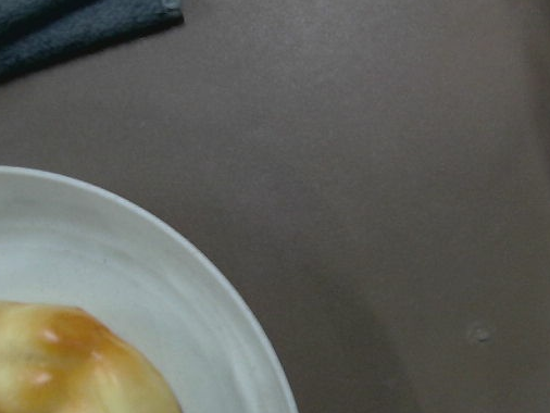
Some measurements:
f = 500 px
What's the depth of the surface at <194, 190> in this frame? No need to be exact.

17 centimeters

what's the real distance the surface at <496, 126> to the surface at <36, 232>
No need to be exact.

16 centimeters

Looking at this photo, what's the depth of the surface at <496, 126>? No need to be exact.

17 centimeters

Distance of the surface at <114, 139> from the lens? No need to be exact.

18 centimeters

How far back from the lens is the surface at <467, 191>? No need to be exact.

17 centimeters

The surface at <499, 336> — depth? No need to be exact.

17 centimeters

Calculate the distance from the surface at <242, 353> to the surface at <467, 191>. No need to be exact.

9 centimeters

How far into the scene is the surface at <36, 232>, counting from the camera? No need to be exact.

17 centimeters

